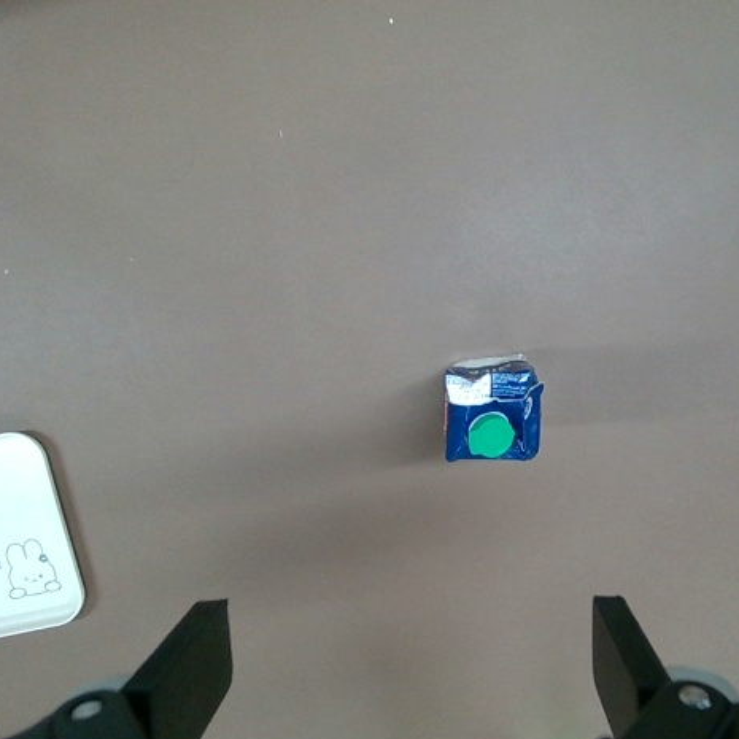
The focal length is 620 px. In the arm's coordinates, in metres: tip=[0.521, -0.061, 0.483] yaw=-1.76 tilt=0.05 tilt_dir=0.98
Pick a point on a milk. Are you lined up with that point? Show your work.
Milk: pixel (491, 417)
Spot straight below the gripper: (453, 427)
Error right in the picture ≈ 0.029 m
Error up in the picture ≈ 0.009 m
Picture right, in the arm's axes = (cos(yaw), sin(yaw)) = (cos(-1.76), sin(-1.76)) = (-0.188, -0.982)
Picture up, in the arm's axes = (-sin(yaw), cos(yaw)) = (0.982, -0.188)
Move = error right × picture right + error up × picture up = 0.029 × (-0.188, -0.982) + 0.009 × (0.982, -0.188) = (0.003, -0.030) m
Goal = tip + move = (0.521, -0.061) + (0.003, -0.030) = (0.524, -0.091) m
Distance to move = √(0.003² + (-0.030)²) = 0.030 m
Lined up (within 0.02 m)? 0.030 ≥ 0.02, so no
